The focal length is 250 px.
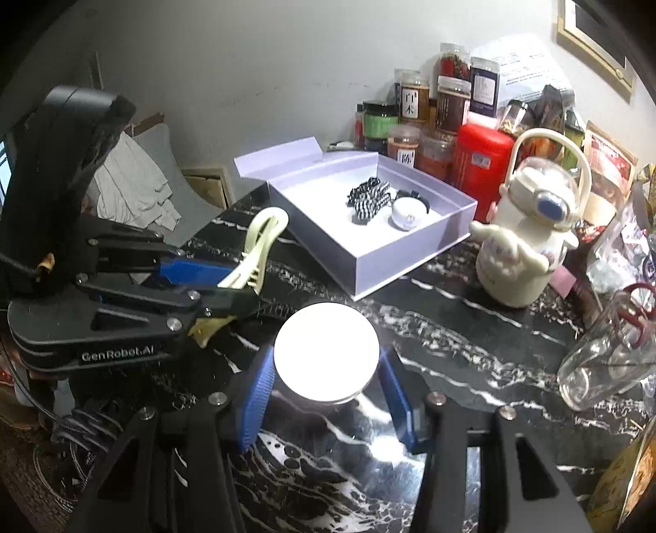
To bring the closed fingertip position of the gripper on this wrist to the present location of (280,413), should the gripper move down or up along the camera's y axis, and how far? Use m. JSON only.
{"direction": "down", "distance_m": 0.072}

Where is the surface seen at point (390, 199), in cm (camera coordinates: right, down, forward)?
(10.6, -13.8, 38.9)

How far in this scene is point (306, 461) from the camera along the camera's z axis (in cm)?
16.1

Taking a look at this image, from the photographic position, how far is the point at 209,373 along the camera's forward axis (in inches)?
8.51

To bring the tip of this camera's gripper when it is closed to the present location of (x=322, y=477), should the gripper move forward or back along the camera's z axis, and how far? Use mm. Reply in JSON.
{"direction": "forward", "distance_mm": 22}

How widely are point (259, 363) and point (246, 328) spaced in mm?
162

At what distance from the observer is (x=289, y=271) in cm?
30.6

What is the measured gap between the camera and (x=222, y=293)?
5.37 inches

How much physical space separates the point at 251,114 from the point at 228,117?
0.111 m

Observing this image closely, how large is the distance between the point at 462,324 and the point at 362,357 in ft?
0.593

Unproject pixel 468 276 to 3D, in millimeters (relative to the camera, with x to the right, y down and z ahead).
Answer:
(179, -9, 282)

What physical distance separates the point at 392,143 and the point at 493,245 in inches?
11.33

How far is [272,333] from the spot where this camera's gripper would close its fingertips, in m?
0.130

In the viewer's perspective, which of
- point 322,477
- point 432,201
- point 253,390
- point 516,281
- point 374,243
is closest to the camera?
point 253,390

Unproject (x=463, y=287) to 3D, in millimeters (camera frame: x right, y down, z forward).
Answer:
(166, 4, 271)

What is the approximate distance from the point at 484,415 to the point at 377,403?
0.137 m

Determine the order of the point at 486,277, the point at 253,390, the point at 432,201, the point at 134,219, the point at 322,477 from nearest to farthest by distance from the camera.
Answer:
the point at 253,390 → the point at 322,477 → the point at 486,277 → the point at 432,201 → the point at 134,219

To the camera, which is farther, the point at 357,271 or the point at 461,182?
the point at 461,182

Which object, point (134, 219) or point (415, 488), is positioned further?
point (134, 219)

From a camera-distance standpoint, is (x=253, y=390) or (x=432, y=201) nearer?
(x=253, y=390)

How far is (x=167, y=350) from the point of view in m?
0.092

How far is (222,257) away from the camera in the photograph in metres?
0.336

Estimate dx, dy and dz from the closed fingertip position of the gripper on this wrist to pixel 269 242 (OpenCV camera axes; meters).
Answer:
(-0.034, -0.061, 0.016)

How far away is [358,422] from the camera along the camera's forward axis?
18.1 centimetres

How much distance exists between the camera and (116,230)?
0.123m

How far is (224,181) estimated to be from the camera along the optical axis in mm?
920

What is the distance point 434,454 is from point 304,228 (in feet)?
0.941
